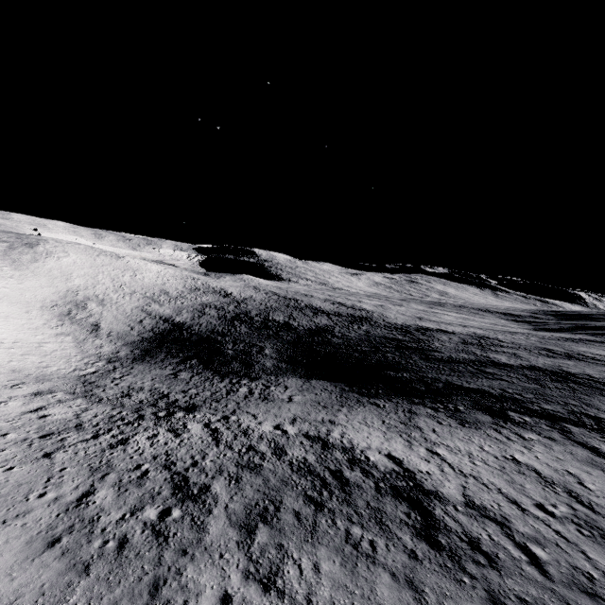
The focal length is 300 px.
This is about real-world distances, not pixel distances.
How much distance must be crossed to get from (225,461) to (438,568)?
10.5 meters

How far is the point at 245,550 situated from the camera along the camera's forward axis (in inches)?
377

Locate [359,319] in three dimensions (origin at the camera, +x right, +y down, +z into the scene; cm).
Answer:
(1474, 451, 7794)

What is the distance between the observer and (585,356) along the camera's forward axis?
4553 cm

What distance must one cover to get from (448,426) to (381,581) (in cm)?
1554

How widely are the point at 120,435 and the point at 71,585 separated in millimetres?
12413

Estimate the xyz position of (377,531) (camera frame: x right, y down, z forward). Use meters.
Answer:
(2.67, 8.15, 10.76)

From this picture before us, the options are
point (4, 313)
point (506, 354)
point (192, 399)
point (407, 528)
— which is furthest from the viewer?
point (4, 313)

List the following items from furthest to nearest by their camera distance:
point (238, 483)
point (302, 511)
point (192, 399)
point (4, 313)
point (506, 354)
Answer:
point (4, 313)
point (506, 354)
point (192, 399)
point (238, 483)
point (302, 511)

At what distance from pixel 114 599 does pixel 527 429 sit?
24.4m

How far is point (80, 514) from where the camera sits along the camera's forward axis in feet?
35.5

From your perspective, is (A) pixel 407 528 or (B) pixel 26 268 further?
(B) pixel 26 268

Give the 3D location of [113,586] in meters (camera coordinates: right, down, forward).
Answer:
(-4.99, 7.51, 8.00)

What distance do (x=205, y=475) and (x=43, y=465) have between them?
7.64 metres

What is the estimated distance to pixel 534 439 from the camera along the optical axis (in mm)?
19547

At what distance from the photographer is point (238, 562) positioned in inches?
357

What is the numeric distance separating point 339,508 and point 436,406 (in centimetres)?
1756

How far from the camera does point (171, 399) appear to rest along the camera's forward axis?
29.1 m

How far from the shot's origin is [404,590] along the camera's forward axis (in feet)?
27.5

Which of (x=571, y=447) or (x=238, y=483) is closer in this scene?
(x=238, y=483)

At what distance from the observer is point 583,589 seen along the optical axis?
866 cm

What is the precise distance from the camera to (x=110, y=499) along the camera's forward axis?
11.9 meters

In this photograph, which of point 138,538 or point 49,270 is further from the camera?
point 49,270
